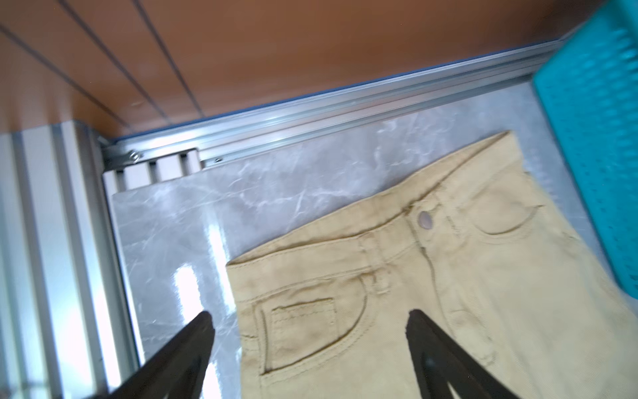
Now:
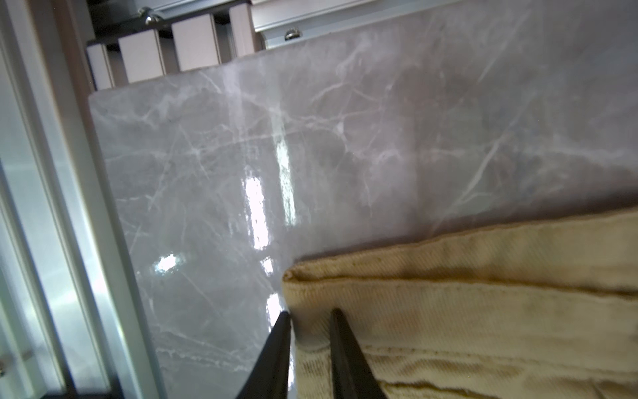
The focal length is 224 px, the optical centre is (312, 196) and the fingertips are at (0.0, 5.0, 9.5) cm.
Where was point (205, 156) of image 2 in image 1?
[178, 215]
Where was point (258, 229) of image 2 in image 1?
[207, 246]
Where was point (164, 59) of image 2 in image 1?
[151, 175]
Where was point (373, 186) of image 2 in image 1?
[259, 216]
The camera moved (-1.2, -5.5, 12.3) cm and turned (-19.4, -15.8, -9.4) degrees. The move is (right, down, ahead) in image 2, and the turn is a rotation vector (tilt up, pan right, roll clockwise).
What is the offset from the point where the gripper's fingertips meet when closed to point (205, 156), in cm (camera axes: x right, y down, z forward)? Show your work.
Match in image 1: (178, 215)
Lens distortion: small
With the camera's turn undone = (178, 215) rotated by (19.4, 15.8, 9.4) degrees = (253, 124)
Parallax in x = 253 − 205 = 48 px
Pixels from centre = 253 − 312 = -59 px
Depth = (focal length × move right − pixels from centre × move ahead) / parallax = (224 × (-1.2) − (-59) × 12.3) / 48 = (-268.8 − (-725.7)) / 48 = 456.9 / 48 = 9.5 cm
Right of the camera = (x − centre x) × depth / focal length = (205 − 312) × 9.5 / 224 = -4.5 cm
Down from the camera = (y − centre y) × depth / focal length = (156 − 196) × 9.5 / 224 = -1.7 cm
Offset = (right, down, depth) − fingertips = (-4.5, -1.7, 9.5) − (0.0, 5.0, 9.5) = (-4.5, -6.7, 0.0) cm
Between the fingers? no
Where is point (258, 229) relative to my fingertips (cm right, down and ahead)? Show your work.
Match in image 1: (207, 246)
Lens distortion: small
With the camera's turn undone = (207, 246) rotated by (19.4, 15.8, 9.4) degrees = (276, 157)
Parallax in y = 157 − 229 = -72 px
Pixels from centre = 157 − 196 = -39 px
Depth = (focal length × move down − pixels from centre × move ahead) / parallax = (224 × (-5.5) − (-39) × 12.3) / (-72) = (-1232 − (-479.7)) / (-72) = -752.3 / (-72) = 10.4 cm
Right of the camera = (x − centre x) × depth / focal length = (258 − 312) × 10.4 / 224 = -2.5 cm
Down from the camera = (y − centre y) × depth / focal length = (229 − 196) × 10.4 / 224 = 1.5 cm
Offset = (right, down, depth) − fingertips = (-2.5, 1.5, 10.4) − (0.0, 5.0, 9.5) = (-2.5, -3.5, 0.9) cm
Between the fingers? no
